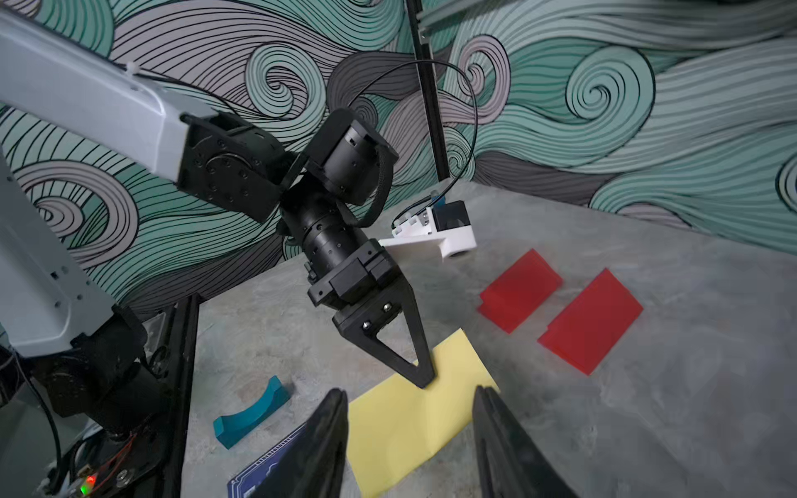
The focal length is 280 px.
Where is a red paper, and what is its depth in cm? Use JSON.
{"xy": [596, 318], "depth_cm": 31.5}
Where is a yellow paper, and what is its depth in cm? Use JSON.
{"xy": [405, 421], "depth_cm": 20.4}
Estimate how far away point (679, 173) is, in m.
0.435
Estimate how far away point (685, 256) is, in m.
0.384
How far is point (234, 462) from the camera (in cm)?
30.7
